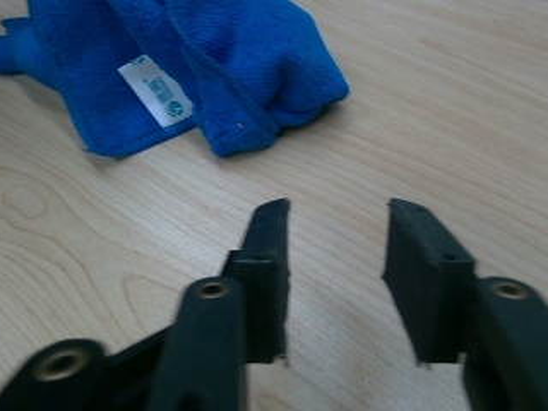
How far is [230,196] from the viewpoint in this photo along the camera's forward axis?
170mm

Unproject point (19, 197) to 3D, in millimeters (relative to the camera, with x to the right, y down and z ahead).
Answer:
(-113, -3, 176)

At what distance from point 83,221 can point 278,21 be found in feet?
0.411

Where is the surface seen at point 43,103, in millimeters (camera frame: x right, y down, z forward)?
(-126, -56, 215)

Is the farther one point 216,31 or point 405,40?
point 405,40

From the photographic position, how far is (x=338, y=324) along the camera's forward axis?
133 millimetres

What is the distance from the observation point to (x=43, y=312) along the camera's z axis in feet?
0.471

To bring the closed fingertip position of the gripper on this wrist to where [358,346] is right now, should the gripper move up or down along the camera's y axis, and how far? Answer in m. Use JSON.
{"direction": "down", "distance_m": 0.043}

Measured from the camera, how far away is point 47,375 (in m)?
0.056

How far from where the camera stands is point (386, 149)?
18.1cm

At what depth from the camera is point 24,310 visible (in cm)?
14.5

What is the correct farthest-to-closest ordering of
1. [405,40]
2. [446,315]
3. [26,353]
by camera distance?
[405,40]
[26,353]
[446,315]

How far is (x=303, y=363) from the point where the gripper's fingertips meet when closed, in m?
0.050

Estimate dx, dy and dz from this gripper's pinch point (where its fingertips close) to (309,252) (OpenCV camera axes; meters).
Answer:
(-0.005, 0.013, 0.039)

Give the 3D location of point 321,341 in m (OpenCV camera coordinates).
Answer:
(0.017, 0.048, 0.130)

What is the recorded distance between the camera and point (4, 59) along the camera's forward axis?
0.224 metres

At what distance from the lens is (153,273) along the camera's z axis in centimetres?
15.0

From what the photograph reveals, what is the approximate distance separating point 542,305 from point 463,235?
97 mm

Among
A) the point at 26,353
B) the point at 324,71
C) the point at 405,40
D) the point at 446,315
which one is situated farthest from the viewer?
the point at 405,40

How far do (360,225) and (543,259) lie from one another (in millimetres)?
75

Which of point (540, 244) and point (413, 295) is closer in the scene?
point (413, 295)

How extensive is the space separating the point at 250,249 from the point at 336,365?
0.071 metres

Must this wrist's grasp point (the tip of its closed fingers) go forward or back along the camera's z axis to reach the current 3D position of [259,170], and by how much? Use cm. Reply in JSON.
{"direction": "forward", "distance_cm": 6.7}

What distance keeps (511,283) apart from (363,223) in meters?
0.092

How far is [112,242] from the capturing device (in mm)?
160

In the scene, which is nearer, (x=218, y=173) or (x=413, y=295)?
(x=413, y=295)

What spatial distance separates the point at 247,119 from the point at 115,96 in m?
0.070
